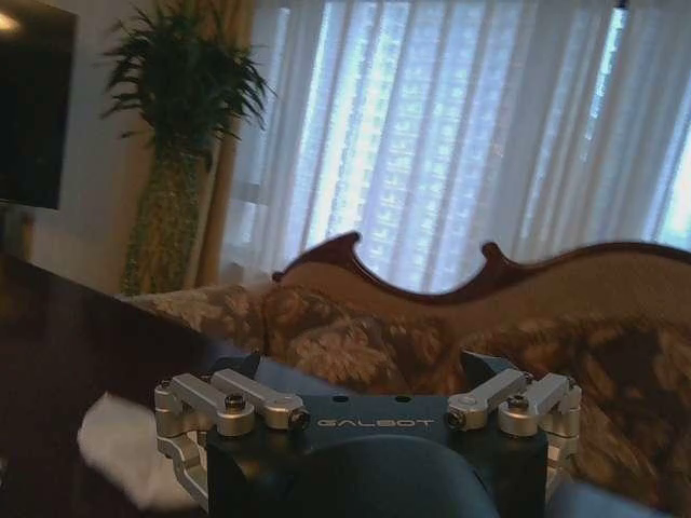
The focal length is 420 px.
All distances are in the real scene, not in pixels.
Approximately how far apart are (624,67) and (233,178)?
6.881 feet

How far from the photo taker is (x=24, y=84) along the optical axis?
188.1 centimetres

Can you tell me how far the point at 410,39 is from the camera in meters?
2.169

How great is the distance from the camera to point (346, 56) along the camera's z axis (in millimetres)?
2321

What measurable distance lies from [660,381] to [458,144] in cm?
138.3

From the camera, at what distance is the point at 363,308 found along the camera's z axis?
5.229 ft

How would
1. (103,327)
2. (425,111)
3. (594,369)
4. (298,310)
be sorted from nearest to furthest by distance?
(103,327)
(594,369)
(298,310)
(425,111)

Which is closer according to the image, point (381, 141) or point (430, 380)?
point (430, 380)

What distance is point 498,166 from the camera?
2032 mm

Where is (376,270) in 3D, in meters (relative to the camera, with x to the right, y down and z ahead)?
(0.190, 0.047, 2.299)

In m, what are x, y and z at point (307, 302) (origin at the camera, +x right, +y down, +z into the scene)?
(-0.125, 0.151, 1.552)

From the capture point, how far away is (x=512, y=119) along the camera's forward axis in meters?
1.999

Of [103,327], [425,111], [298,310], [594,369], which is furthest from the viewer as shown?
[425,111]

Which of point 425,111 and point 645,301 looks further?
point 425,111

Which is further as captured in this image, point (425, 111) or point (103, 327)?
point (425, 111)

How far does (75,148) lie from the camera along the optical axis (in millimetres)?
2281

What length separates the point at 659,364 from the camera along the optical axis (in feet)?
3.554

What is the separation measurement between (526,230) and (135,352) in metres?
1.904

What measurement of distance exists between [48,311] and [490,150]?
1.962 m

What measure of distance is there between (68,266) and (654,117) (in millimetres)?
3051

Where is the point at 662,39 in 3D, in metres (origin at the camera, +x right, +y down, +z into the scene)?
(1.348, -0.934, 1.764)

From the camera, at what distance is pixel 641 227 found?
1.821 meters

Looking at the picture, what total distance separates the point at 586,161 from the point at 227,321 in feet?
5.545
